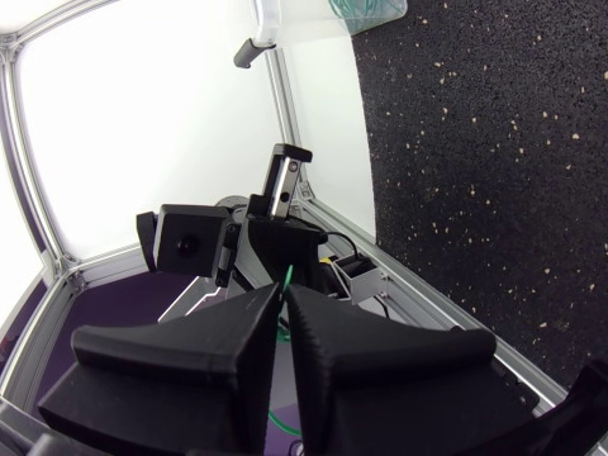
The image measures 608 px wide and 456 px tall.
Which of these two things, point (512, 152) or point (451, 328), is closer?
point (512, 152)

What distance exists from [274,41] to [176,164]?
1.882ft

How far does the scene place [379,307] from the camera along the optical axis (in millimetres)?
604

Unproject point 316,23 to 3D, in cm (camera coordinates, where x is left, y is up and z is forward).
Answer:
(-1.4, 18.7, 21.6)

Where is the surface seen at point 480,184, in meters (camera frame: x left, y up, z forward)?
(-0.181, 0.042, 0.252)

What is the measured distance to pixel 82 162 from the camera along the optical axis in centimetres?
58.4

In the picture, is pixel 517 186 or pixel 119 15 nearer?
pixel 517 186

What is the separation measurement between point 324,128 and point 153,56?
18.75 inches

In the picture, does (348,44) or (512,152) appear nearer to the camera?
(512,152)

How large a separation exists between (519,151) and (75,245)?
0.974 meters

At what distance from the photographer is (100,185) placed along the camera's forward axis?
62.6 cm

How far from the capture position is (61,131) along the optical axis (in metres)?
0.528

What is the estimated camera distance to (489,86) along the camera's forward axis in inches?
7.75

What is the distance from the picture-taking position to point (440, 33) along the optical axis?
21.8 cm

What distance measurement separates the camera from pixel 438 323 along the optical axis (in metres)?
0.351

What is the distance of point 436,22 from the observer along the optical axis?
0.699ft

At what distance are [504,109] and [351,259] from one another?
36.1 centimetres
